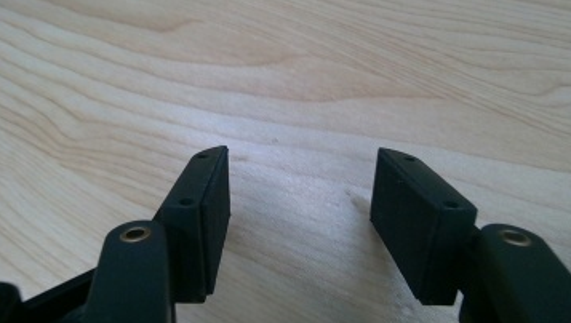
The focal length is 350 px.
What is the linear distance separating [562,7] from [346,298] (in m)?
0.16

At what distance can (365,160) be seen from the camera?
122 mm

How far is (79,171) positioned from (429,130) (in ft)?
0.42

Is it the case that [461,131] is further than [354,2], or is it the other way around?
[354,2]

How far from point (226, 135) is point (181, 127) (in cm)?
1.8

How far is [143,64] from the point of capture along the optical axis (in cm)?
14.4

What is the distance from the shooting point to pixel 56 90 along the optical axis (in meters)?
0.14

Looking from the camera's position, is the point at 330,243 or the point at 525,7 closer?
the point at 330,243

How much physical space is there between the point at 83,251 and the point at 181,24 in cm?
10.4

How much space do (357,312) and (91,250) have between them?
8.4 centimetres

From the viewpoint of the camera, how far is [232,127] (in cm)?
12.9

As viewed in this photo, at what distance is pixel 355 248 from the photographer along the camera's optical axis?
0.355ft

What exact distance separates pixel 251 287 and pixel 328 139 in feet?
0.19

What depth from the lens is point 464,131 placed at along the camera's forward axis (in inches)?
5.03

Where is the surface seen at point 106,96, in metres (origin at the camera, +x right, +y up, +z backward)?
(-0.072, 0.026, -0.137)

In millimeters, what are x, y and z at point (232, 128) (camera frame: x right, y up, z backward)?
(-20, 12, -129)

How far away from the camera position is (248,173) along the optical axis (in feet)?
0.40

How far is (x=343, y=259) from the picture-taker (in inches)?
4.20

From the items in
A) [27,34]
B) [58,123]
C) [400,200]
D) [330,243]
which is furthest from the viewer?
[27,34]

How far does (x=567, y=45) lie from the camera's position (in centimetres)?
14.7

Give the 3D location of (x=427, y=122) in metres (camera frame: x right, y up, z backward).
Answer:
(0.052, 0.014, -0.130)

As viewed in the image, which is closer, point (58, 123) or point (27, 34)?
point (58, 123)

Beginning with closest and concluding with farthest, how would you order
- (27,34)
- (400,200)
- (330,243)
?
1. (400,200)
2. (330,243)
3. (27,34)
